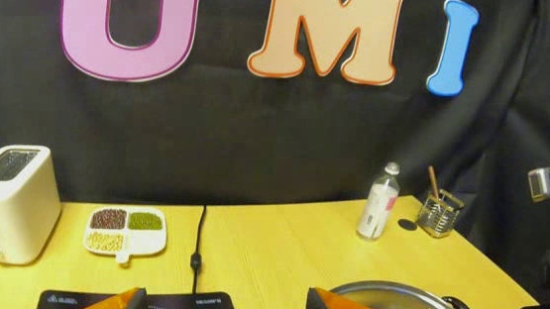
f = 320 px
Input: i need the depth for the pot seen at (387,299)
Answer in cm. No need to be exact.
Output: 40
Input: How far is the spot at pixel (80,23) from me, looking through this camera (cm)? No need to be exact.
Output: 44
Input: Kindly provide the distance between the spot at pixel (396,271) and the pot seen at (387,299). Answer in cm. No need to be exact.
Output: 17
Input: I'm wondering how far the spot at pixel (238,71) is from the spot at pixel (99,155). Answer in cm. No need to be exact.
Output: 33
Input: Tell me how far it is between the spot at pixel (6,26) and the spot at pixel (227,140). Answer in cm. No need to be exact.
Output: 53
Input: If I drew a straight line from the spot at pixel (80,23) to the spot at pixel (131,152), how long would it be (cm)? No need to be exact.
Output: 30
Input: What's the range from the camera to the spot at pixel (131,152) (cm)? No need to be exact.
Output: 58
